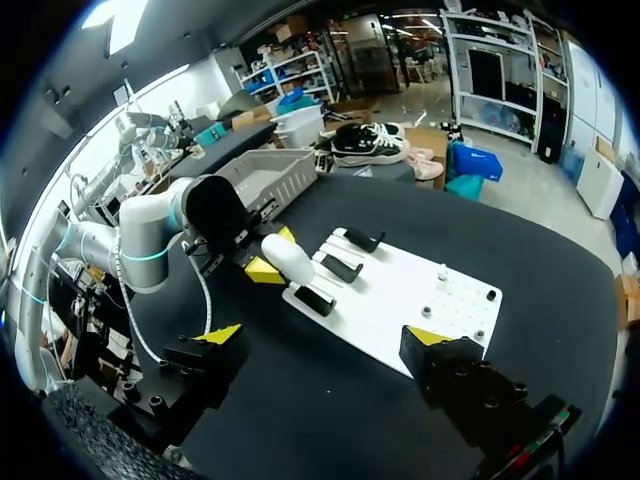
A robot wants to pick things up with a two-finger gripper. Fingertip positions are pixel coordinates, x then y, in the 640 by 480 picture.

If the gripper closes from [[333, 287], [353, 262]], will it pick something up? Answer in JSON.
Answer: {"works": true}

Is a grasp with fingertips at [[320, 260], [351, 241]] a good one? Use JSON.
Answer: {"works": false, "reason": "slips"}

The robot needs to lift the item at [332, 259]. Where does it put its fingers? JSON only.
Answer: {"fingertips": [[335, 285], [350, 263]]}

